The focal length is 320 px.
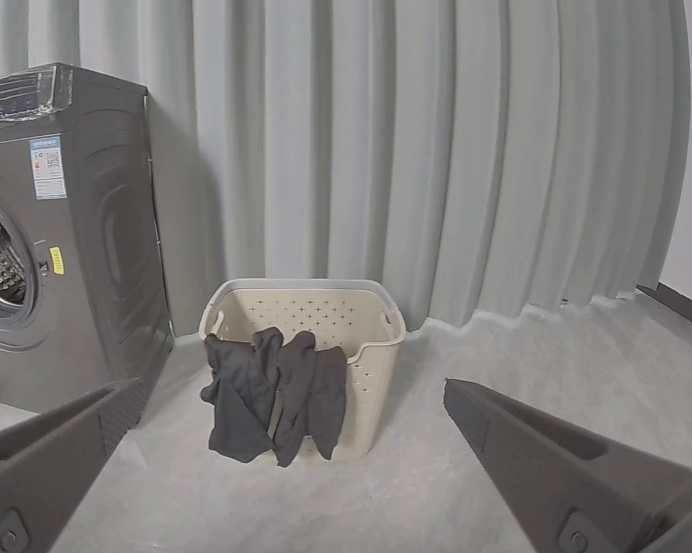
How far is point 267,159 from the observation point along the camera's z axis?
90.6 cm

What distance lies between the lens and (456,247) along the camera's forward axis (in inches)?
43.73

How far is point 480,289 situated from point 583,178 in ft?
1.86

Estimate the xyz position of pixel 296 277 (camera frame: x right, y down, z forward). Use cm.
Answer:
(-15.6, 0.4, 102.9)

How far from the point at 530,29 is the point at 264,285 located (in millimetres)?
1148

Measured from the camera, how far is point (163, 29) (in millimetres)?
624

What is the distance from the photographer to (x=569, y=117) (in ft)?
3.14

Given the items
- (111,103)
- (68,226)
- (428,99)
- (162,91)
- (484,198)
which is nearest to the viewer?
(68,226)

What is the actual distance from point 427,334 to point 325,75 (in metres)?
0.94

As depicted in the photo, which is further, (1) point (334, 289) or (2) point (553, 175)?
(2) point (553, 175)

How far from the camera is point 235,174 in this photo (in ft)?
2.79

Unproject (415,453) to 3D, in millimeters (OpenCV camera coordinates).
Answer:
(176, 429, 755)

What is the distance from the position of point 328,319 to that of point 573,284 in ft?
3.77

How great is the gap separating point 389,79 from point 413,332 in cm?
86.8

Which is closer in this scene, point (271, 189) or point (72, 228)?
point (72, 228)

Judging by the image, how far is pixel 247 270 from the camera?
1.01 m

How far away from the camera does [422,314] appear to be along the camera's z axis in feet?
3.88

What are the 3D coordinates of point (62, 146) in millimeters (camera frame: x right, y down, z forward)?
(-471, -206, 381)

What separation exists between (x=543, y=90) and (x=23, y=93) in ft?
4.54

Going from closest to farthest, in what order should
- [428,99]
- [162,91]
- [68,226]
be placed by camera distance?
1. [68,226]
2. [162,91]
3. [428,99]

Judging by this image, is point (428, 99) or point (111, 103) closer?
point (111, 103)

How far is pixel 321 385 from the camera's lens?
54.5cm

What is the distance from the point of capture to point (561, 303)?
1346mm
